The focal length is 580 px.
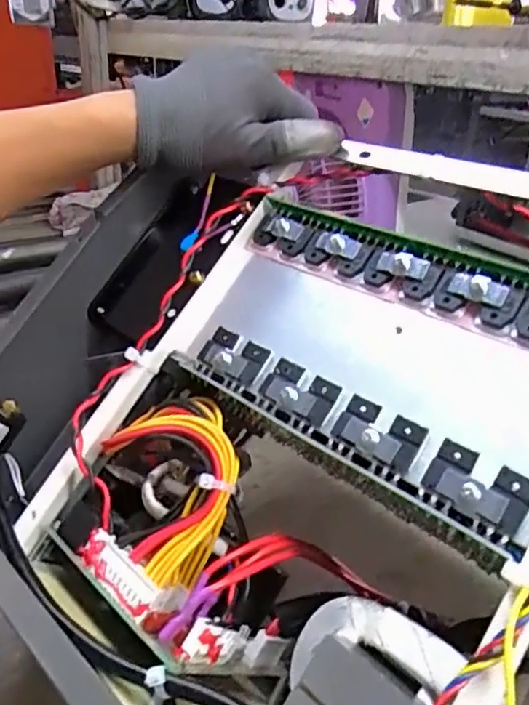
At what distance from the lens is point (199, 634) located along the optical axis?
0.848 ft

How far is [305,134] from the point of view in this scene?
1.061 feet

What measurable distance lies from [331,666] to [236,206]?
9.34 inches

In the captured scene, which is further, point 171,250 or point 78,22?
point 78,22

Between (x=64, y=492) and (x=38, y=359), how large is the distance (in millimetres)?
126

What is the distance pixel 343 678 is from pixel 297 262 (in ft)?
0.65

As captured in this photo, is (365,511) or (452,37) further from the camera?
(452,37)

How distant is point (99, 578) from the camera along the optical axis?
0.28 m

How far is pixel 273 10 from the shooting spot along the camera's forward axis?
87.2 centimetres

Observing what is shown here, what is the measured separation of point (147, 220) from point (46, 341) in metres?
0.11

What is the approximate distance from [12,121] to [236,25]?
2.055 ft

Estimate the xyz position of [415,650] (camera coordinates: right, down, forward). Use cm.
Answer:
(6.0, 11.8, 23.7)

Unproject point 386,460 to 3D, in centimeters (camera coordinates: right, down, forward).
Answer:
(5.2, 4.5, 24.8)

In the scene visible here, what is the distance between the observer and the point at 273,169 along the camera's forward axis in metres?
0.34

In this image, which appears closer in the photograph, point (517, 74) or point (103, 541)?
point (103, 541)

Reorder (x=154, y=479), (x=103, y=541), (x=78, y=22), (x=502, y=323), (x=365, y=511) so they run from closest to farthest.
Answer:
(x=502, y=323) < (x=103, y=541) < (x=154, y=479) < (x=365, y=511) < (x=78, y=22)

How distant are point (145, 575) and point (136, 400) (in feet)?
0.32

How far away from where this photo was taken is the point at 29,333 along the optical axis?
39.2 centimetres

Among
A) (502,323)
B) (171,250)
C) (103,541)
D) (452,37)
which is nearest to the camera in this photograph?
(502,323)

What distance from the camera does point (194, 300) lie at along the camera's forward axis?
335mm

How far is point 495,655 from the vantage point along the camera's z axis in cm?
19.5

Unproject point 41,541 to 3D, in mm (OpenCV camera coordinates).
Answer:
(-115, 97, 307)

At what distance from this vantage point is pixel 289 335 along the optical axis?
377mm
